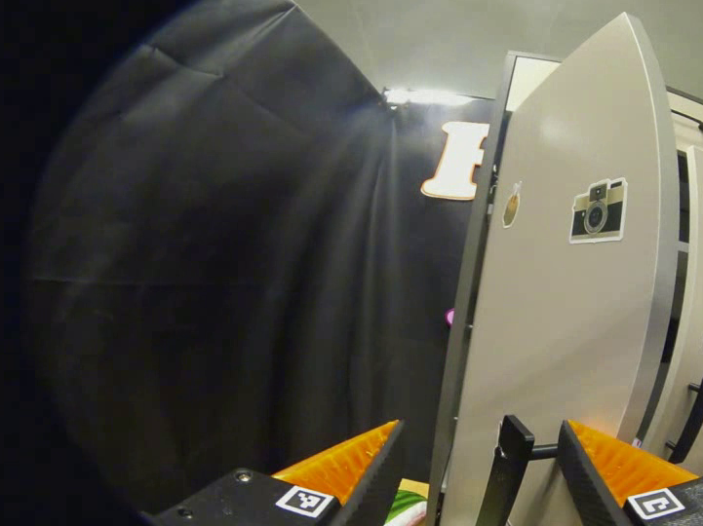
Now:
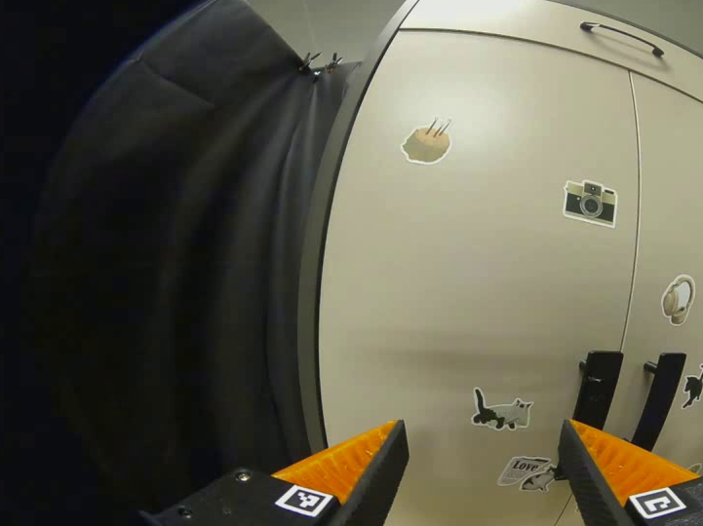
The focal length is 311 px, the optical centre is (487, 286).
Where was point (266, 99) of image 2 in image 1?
[350, 131]
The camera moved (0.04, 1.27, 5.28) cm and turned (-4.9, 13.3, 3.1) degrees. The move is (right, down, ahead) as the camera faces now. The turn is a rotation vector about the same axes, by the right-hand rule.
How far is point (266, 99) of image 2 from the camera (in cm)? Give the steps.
In image 1: (350, 131)
Lens distortion: too large to triangulate
Depth by eye ≈ 41.7 cm
